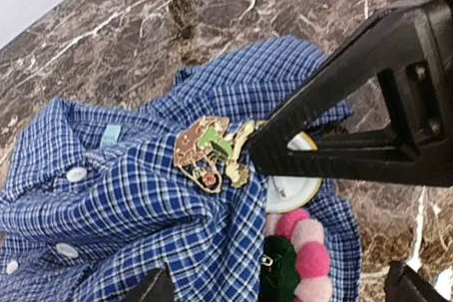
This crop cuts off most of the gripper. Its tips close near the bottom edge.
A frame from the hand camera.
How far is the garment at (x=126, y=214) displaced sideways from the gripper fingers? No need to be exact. left: 6 cm
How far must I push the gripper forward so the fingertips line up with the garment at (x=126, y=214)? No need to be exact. about 4 cm
